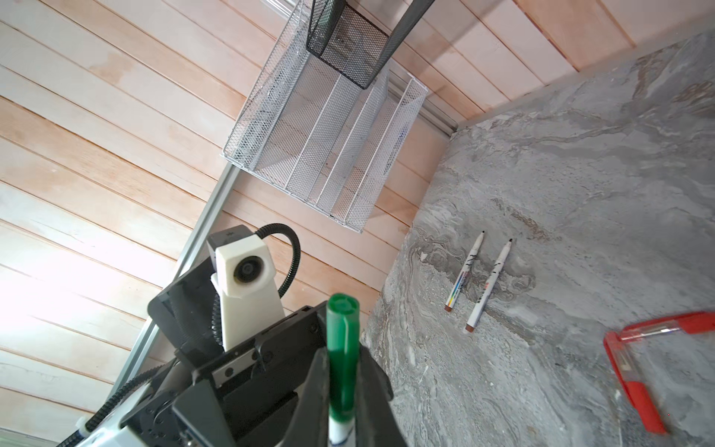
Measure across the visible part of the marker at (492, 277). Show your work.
Physical span ≈ 13.3 cm
Edges: (468, 330), (511, 238)
Apparent span = √((511 − 468)² + (330 − 238)²) = 102 px
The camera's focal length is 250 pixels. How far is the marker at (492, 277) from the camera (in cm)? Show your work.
Distance from the camera = focal length × physical span ÷ apparent span = 250 × 13.3 ÷ 102 = 32.6 cm
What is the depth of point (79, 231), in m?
0.518
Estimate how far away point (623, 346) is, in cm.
20.8
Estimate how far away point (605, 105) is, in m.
0.315
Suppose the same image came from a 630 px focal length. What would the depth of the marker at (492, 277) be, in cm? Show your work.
Distance from the camera = focal length × physical span ÷ apparent span = 630 × 13.3 ÷ 102 = 82.1 cm
